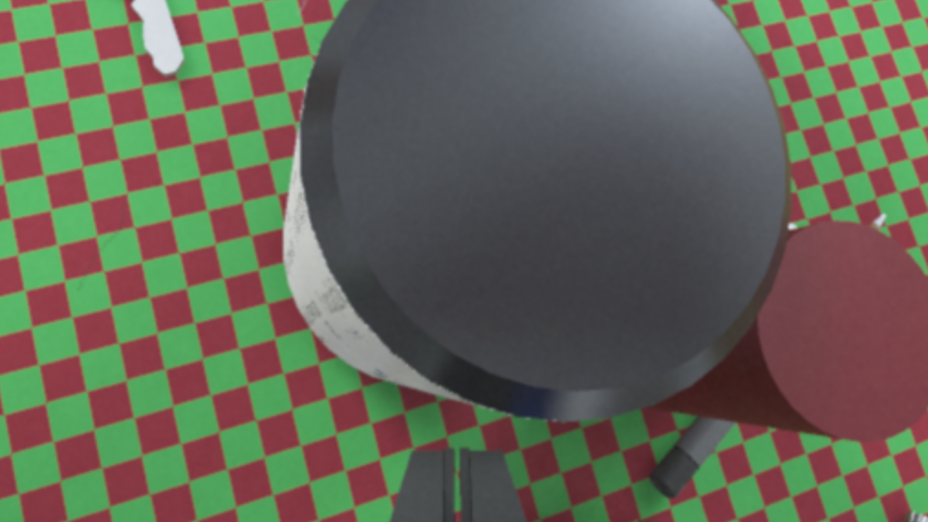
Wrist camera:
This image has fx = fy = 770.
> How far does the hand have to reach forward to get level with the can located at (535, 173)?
0.6 cm.
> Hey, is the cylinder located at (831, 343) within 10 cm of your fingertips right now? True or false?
True.
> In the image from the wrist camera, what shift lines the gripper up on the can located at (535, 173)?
1.0 cm right; 4.5 cm up.
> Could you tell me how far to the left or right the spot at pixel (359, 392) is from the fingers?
2.4 cm left.
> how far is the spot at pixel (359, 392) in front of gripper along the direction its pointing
8.0 cm.
